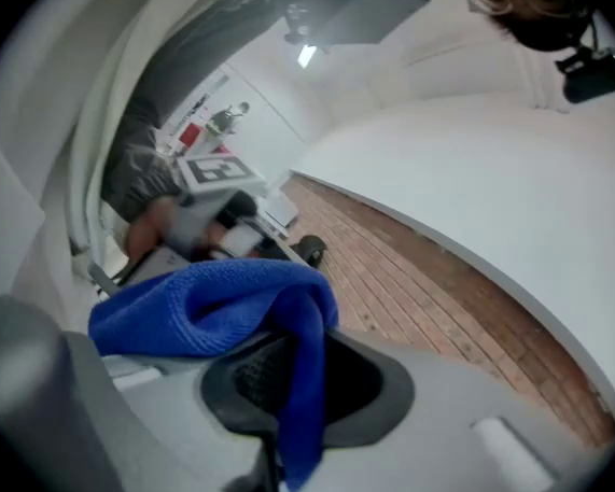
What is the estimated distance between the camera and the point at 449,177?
623 millimetres

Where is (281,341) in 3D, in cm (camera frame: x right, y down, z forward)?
(-1.5, 5.4, 8.4)

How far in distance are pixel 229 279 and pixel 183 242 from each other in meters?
0.042

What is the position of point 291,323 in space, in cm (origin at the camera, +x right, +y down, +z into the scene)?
(-1.0, 4.7, 9.3)

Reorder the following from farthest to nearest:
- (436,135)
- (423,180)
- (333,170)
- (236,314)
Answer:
(333,170)
(436,135)
(423,180)
(236,314)

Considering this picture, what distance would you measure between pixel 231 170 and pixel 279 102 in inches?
161.47

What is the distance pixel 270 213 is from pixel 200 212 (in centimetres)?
172.1

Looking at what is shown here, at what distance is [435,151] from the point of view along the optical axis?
0.780 metres

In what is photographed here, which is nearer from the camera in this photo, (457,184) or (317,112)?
(457,184)

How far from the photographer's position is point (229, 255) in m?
0.106

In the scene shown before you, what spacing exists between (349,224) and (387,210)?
34.0 centimetres

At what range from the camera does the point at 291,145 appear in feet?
10.938

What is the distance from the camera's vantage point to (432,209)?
61.5cm

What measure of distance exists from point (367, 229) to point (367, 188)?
0.289m

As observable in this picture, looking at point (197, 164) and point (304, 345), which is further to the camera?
point (197, 164)

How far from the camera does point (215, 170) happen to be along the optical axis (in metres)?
0.120

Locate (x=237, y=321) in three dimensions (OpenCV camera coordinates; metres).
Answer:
(-0.037, 0.040, 0.079)

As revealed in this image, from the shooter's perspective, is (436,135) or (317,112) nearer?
(436,135)

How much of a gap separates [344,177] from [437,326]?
133.0 centimetres

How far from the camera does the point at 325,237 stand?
50.60 inches

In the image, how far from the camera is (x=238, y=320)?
79mm

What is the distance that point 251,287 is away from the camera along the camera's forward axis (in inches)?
3.45

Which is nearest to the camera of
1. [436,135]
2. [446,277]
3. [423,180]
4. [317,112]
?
[446,277]
